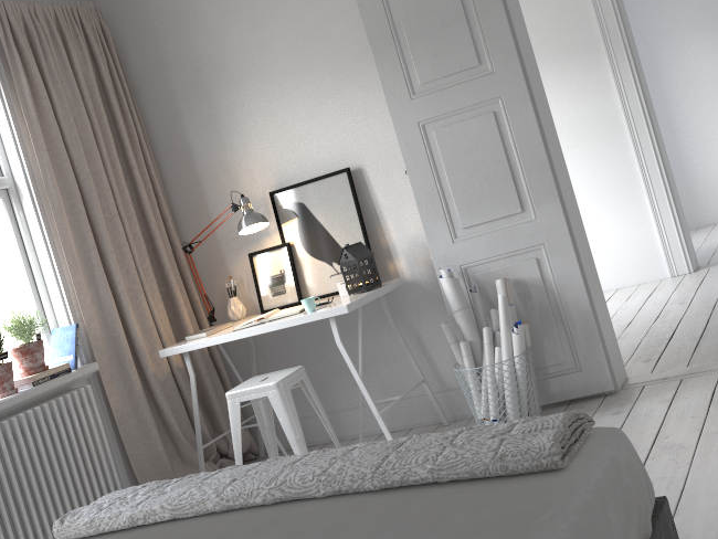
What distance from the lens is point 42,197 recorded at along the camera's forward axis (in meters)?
4.80

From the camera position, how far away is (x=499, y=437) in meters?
2.21

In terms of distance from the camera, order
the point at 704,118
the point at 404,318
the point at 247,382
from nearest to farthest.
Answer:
1. the point at 247,382
2. the point at 404,318
3. the point at 704,118

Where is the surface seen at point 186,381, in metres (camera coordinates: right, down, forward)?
(-0.91, 0.59, 5.20)

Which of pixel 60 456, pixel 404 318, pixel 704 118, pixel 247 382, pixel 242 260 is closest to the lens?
pixel 60 456

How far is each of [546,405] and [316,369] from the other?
4.17ft

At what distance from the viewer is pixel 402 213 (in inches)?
194

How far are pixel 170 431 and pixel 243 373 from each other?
0.64 meters

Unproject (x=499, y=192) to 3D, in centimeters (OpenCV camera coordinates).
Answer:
(67, -36, 460)

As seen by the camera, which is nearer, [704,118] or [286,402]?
[286,402]

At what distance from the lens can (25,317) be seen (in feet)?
14.8

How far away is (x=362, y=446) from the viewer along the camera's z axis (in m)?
2.48

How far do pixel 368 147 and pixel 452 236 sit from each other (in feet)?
2.17

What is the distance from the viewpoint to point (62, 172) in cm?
484

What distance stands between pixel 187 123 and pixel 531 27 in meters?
3.29

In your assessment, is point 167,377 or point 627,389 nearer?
point 627,389

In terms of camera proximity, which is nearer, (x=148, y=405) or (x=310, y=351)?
(x=148, y=405)

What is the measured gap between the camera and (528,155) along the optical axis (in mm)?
4538

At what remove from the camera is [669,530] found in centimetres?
230

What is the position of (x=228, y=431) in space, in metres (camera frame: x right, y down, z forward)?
(-0.68, 0.84, 5.17)

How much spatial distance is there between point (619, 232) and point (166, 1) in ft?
12.9

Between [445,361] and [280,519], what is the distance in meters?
2.83

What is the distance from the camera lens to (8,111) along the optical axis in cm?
475
